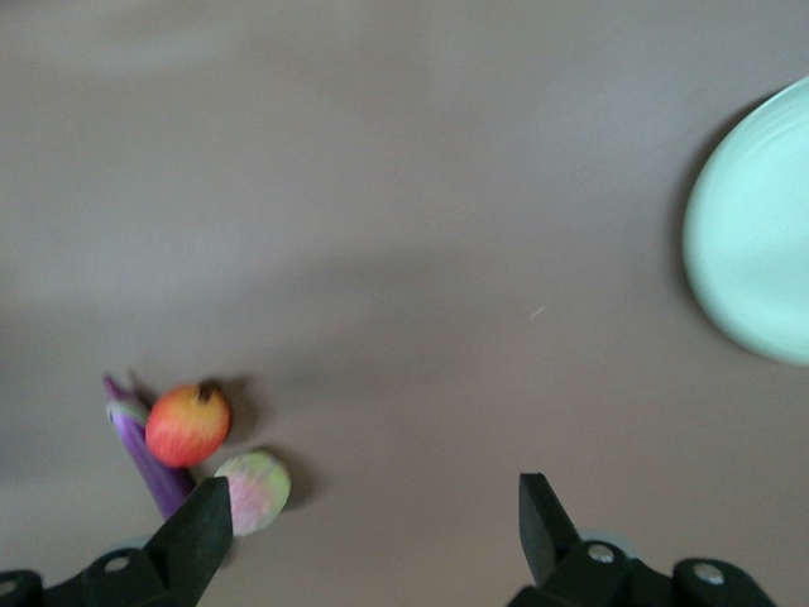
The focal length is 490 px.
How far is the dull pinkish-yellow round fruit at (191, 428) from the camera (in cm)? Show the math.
True size ≈ 7.2 cm
Edge pixels: (162, 396), (212, 452)
Apparent size = √((212 - 162)² + (452 - 396)²) = 75 px
Distance from the camera = focal length · true size / apparent size = 490 · 7.2 / 75 = 47.0 cm
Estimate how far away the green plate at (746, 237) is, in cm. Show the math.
True size ≈ 18.2 cm
Edge pixels: (746, 118), (746, 345)
Apparent size = 345 - 118 = 227 px
Distance from the camera = focal length · true size / apparent size = 490 · 18.2 / 227 = 39.3 cm
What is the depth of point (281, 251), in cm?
47.3
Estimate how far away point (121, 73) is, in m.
0.457
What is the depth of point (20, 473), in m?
0.585
